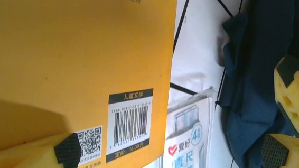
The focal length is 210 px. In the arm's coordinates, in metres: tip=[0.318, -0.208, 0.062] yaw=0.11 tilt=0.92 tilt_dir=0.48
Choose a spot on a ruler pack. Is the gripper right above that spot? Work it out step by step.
Ruler pack: pixel (187, 151)
Where the gripper would land: (116, 120)
Gap right in the picture ~ 0.087 m
Gap up in the picture ~ -0.065 m
Picture right, in the arm's axes = (cos(yaw), sin(yaw)) = (cos(0.11), sin(0.11)) = (0.994, 0.110)
Picture up, in the arm's axes = (-sin(yaw), cos(yaw)) = (-0.110, 0.994)
Move = gap right * picture right + gap up * picture up = 0.087 * (0.994, 0.110) + (-0.065) * (-0.110, 0.994) = (0.094, -0.055) m
Target = tip + move = (0.318, -0.208) + (0.094, -0.055) = (0.412, -0.263) m
Distance to move = sqrt(0.094**2 + (-0.055)**2) = 0.109 m
Lined up (within 0.02 m)? 0.109 >= 0.02, so no
